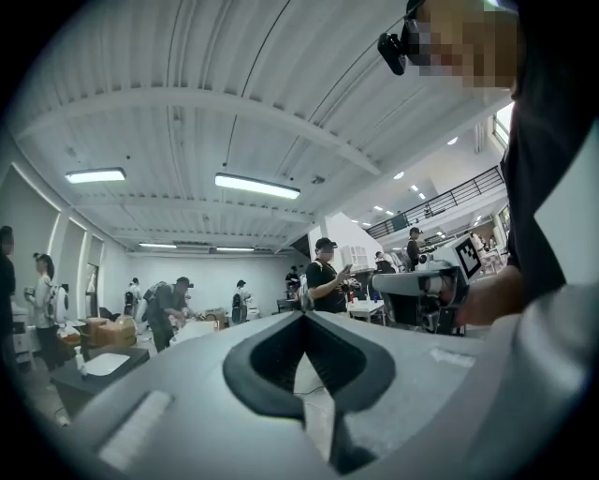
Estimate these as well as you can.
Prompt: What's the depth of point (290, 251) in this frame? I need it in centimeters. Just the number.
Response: 540.7

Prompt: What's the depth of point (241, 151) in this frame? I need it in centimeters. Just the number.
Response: 149.5

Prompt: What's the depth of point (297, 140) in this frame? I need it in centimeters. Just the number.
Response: 147.2

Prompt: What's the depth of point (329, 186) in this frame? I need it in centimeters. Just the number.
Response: 244.2

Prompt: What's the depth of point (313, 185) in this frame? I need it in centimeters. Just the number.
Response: 236.5

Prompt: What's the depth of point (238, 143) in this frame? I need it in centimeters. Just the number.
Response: 138.2

